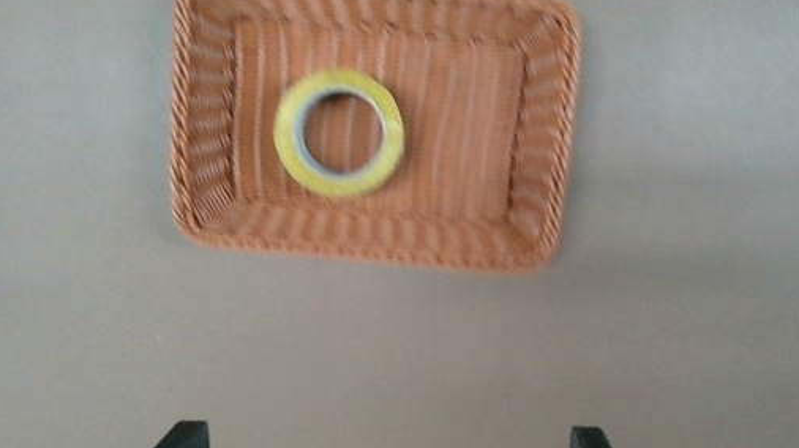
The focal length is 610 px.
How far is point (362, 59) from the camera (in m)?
0.577
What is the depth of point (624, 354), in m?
0.638
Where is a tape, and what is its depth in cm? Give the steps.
Location: (324, 84)
Edges: (273, 133), (403, 133)
Size in the image = 403 - 273 = 130 px
Real size ≈ 11.8 cm
Depth = focal length · real size / size in the image = 610 · 11.8 / 130 = 55.4 cm
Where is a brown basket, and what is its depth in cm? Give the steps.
Location: (476, 60)
Edges: (172, 97), (570, 133)
Size in the image = √((570 - 172)² + (133 - 97)²) = 400 px
Real size ≈ 34.5 cm
Depth = focal length · real size / size in the image = 610 · 34.5 / 400 = 52.6 cm
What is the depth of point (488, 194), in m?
0.603
